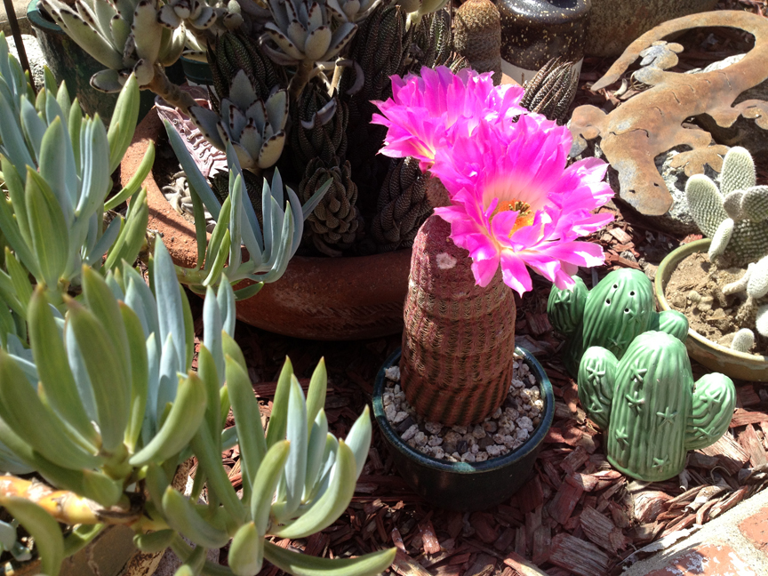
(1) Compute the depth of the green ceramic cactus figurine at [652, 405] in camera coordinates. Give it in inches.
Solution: 24.2
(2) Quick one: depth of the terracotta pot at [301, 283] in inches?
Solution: 25.8
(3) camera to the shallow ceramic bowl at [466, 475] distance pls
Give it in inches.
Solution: 23.2
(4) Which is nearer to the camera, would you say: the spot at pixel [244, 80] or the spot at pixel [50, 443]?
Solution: spot at pixel [50, 443]
